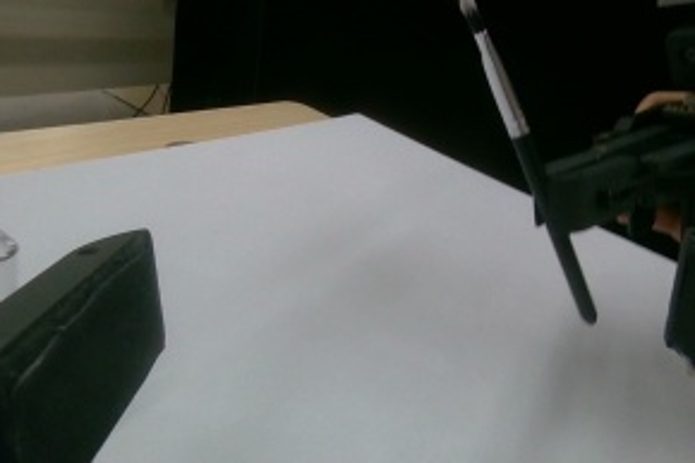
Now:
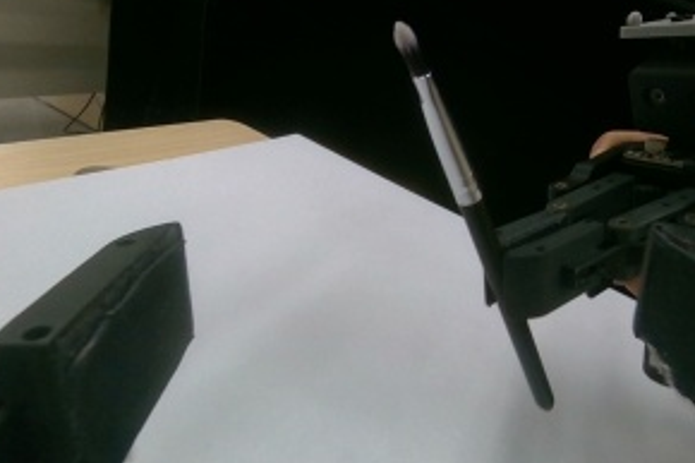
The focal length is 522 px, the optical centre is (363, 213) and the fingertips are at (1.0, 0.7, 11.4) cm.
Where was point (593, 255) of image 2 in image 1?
[626, 182]
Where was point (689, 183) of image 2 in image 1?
out of view
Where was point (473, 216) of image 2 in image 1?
[521, 148]
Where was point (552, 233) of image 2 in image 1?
[591, 165]
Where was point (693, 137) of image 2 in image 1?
out of view
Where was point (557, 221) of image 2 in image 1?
[597, 158]
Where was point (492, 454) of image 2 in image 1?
[540, 378]
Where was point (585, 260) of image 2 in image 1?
[619, 185]
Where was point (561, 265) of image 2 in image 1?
[598, 189]
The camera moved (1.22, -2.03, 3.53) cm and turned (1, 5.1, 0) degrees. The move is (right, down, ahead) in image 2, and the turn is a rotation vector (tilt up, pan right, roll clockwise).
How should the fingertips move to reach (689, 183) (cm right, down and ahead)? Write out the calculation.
In image 1: out of view, so can't triangulate
Depth ≈ 19.9 cm
Right of the camera = (x − centre x) × depth ÷ focal length = (689 − 363) × 19.9 ÷ 522 = 12.4 cm
Down from the camera = (y − centre y) × depth ÷ focal length = (183 − 213) × 19.9 ÷ 522 = -1.1 cm
Offset = (right, down, depth) − fingertips = (12.4, -1.1, 19.9) − (1.0, 0.7, 11.4) = (11.4, -1.8, 8.5) cm
Between the fingers? no
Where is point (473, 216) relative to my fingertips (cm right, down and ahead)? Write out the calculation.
In image 1: (521, 148)
Lens distortion: small
With the camera's turn undone = (521, 148) rotated by (-1, -5.1, 0) degrees = (471, 159)
Parallax in y = 159 − 216 = -57 px
Pixels from centre = 159 − 213 = -54 px
Depth = (focal length × move down − pixels from centre × move ahead) ÷ parallax = (522 × (-2.03) − (-54) × 3.53) ÷ (-57) = (-1059.66 − (-190.62)) ÷ (-57) = -869.04 ÷ (-57) = 15.2 cm
Right of the camera = (x − centre x) × depth ÷ focal length = (473 − 363) × 15.2 ÷ 522 = 3.2 cm
Down from the camera = (y − centre y) × depth ÷ focal length = (216 − 213) × 15.2 ÷ 522 = 0.1 cm
Offset = (right, down, depth) − fingertips = (3.2, 0.1, 15.2) − (1.0, 0.7, 11.4) = (2.2, -0.6, 3.8) cm
Between the fingers? no
